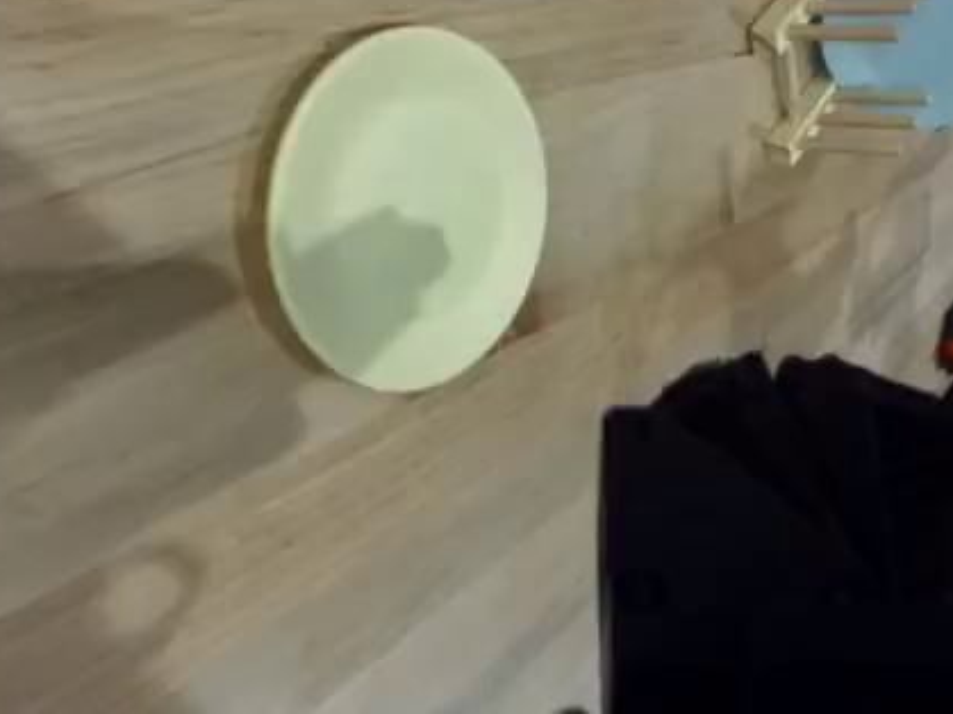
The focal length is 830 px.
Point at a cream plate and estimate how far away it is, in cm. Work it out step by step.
Pixel: (410, 201)
Opposite edges: (405, 28), (405, 389)
Size in the image = 389 - 28 = 361 px
Physical size ≈ 11.3 cm
Distance from the camera = focal length × physical size / size in the image = 830 × 11.3 / 361 = 26.0 cm
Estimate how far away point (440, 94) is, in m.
0.26
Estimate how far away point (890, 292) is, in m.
0.73
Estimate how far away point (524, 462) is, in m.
0.34
